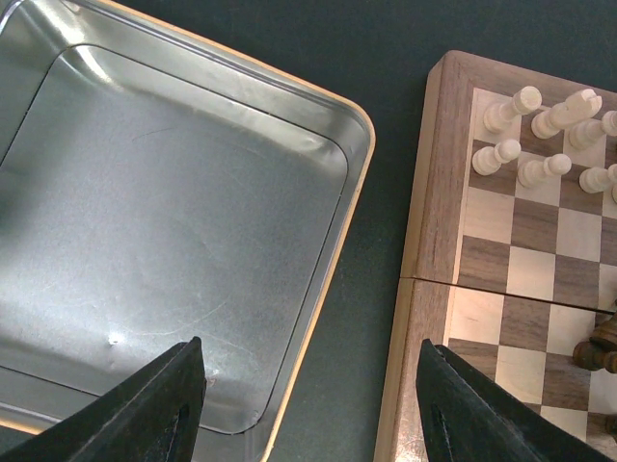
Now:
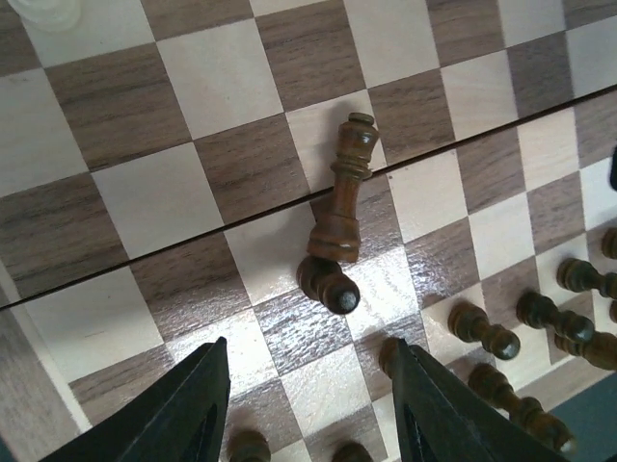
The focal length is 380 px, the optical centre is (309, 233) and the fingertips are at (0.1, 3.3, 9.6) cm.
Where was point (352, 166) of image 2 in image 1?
out of view
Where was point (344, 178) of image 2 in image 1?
out of view
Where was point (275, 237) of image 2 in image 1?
[572, 321]
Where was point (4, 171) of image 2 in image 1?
[481, 227]
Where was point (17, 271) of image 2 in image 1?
[462, 271]
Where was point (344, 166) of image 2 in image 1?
out of view
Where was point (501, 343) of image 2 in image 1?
out of view
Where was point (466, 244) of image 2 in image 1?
out of view
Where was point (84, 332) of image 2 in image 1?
[470, 316]
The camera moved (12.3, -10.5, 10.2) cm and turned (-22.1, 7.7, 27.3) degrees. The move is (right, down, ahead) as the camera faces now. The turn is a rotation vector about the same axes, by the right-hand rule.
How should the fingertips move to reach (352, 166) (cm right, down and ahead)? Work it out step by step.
In image 1: out of view, so can't triangulate
Depth ≈ 12.0 cm
Right of the camera = (x − centre x) × depth ÷ focal length = (352 − 309) × 12.0 ÷ 380 = 1.4 cm
Down from the camera = (y − centre y) × depth ÷ focal length = (166 − 233) × 12.0 ÷ 380 = -2.1 cm
From the fingertips = (right, down, depth) − fingertips = (1.4, -2.1, 12.0) − (0.1, 3.3, 9.6) = (1.3, -5.4, 2.4) cm
Between the fingers? no
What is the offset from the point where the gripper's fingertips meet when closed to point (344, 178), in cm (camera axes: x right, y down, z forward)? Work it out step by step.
In image 1: out of view, so can't triangulate
Depth ≈ 12.1 cm
Right of the camera = (x − centre x) × depth ÷ focal length = (344 − 309) × 12.1 ÷ 380 = 1.1 cm
Down from the camera = (y − centre y) × depth ÷ focal length = (178 − 233) × 12.1 ÷ 380 = -1.8 cm
From the fingertips = (right, down, depth) − fingertips = (1.1, -1.8, 12.1) − (0.1, 3.3, 9.6) = (1.0, -5.1, 2.5) cm
Between the fingers? no
